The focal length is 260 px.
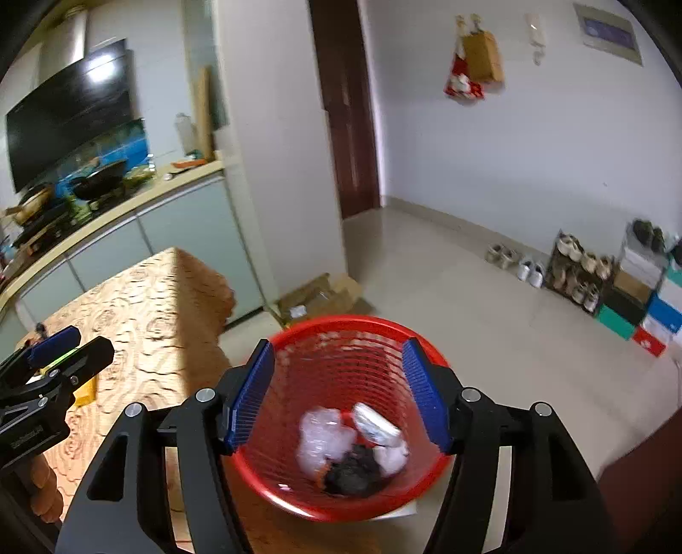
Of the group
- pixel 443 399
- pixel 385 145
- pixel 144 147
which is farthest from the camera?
pixel 385 145

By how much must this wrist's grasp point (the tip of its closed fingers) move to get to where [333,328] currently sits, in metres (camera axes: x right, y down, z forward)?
(-0.007, 0.016, 0.154)

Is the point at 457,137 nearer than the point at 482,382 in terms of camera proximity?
No

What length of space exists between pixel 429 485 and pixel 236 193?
967 millimetres

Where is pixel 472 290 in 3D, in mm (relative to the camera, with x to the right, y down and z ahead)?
(699, 55, 1257)

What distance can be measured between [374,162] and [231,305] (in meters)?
1.829

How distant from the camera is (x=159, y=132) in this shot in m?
1.008

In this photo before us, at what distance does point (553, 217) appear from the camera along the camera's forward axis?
1.133 m

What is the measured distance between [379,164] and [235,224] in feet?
5.005

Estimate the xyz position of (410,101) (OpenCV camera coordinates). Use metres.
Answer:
(0.517, -1.298, 1.536)

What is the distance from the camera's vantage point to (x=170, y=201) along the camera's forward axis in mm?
807

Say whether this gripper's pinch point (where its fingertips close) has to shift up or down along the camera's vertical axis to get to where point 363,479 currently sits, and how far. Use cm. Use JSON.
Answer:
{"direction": "down", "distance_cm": 18.1}

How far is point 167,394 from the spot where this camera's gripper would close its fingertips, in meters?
0.206

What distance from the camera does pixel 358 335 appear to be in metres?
0.284

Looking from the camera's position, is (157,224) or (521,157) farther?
(521,157)

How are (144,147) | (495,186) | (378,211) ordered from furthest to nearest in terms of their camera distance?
(378,211) → (495,186) → (144,147)

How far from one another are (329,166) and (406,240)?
3.373ft

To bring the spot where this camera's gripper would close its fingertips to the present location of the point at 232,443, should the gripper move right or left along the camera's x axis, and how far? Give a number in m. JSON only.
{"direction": "left", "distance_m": 0.033}

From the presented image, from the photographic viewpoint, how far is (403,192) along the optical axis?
2.085 metres

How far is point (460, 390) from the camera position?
0.077 metres

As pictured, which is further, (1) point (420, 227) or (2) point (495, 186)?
(1) point (420, 227)

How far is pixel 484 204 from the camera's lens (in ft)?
5.003

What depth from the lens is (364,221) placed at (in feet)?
6.779

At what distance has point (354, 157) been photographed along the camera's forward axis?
1.929 meters

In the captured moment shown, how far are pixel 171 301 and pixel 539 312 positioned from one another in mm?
1452

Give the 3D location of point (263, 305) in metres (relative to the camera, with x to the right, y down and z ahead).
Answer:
(-0.383, 0.131, 1.295)

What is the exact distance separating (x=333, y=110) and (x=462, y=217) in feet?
4.027
